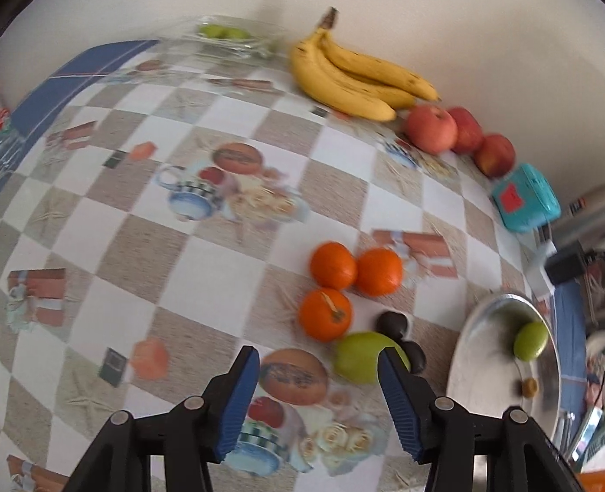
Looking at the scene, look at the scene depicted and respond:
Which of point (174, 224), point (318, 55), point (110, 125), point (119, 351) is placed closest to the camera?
point (119, 351)

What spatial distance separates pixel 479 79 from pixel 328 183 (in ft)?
1.154

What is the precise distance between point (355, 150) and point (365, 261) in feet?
0.491

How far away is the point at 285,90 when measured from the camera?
0.316 metres

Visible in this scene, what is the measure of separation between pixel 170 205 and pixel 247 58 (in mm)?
307

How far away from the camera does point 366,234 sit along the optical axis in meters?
0.236

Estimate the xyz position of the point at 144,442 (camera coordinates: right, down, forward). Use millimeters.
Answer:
(-50, 57, 54)

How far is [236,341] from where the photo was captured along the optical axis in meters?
0.171

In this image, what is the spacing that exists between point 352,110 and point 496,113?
288 millimetres

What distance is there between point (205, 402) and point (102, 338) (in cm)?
14.0

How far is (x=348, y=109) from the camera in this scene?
30.4 centimetres

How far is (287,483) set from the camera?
0.129 metres

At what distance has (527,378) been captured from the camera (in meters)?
0.196

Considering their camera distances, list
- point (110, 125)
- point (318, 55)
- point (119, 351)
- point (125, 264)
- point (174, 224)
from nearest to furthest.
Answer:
point (119, 351)
point (125, 264)
point (174, 224)
point (110, 125)
point (318, 55)

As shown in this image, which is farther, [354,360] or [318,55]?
[318,55]

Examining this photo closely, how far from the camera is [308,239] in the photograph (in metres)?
0.220

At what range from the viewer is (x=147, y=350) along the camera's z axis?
15.2cm

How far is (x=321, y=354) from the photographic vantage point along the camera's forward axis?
0.180 metres

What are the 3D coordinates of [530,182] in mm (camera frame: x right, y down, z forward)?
(303, -100, 256)

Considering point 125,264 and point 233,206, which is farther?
point 233,206

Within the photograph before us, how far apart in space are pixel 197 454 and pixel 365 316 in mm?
172

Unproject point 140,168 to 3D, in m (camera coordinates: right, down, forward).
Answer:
(-0.156, -0.080, 0.217)

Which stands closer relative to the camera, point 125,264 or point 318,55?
point 125,264
